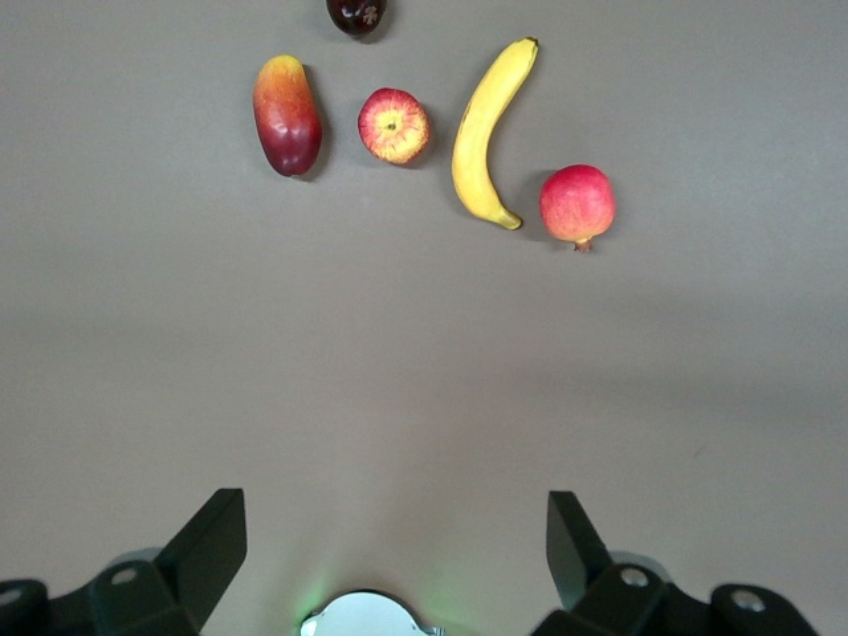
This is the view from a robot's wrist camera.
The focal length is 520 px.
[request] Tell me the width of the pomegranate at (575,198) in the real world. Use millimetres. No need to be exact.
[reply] 79mm
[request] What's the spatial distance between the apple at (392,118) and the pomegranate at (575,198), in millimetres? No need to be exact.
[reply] 197mm
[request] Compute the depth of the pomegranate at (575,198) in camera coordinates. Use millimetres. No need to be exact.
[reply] 502mm
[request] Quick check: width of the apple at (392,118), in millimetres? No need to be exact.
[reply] 73mm
